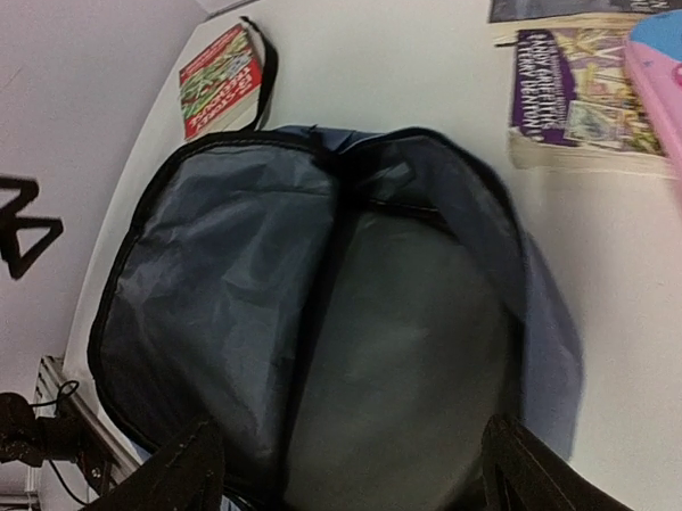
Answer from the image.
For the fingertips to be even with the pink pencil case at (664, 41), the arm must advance 16 centimetres.
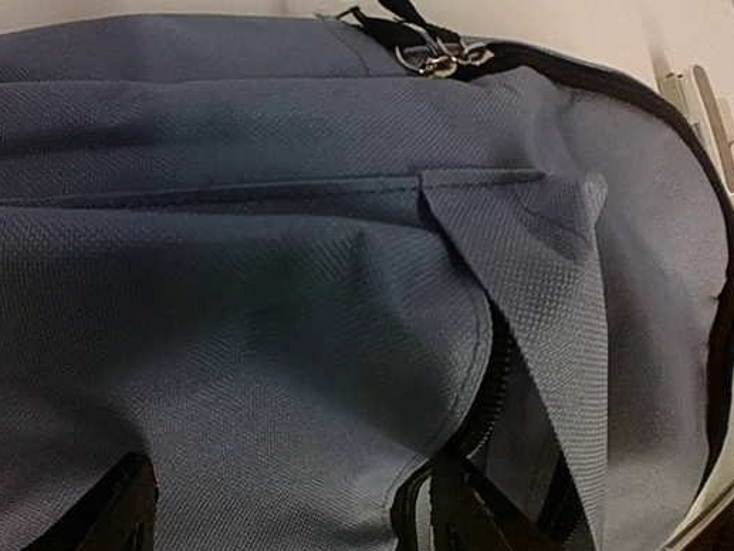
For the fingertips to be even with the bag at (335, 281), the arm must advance 2 centimetres.
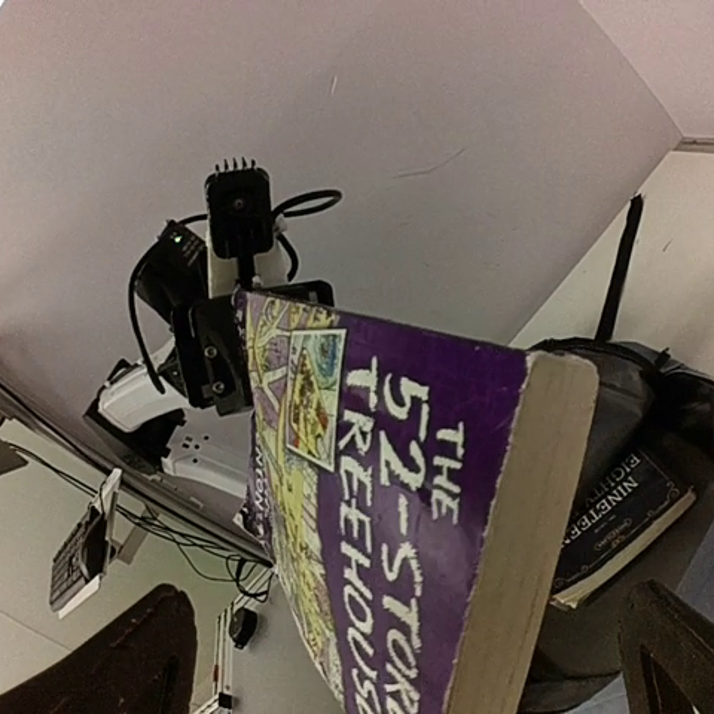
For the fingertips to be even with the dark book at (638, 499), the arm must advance 24 centimetres.
